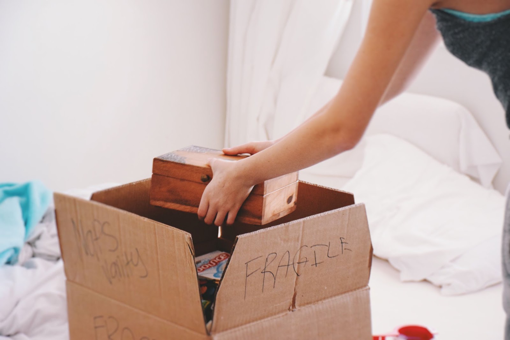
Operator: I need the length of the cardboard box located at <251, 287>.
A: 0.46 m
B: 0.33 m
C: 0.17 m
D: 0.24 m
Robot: A: 0.46 m
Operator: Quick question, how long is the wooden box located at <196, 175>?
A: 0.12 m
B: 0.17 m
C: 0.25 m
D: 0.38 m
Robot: C: 0.25 m
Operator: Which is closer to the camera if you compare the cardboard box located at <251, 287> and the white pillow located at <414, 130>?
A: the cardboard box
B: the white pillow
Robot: A: the cardboard box
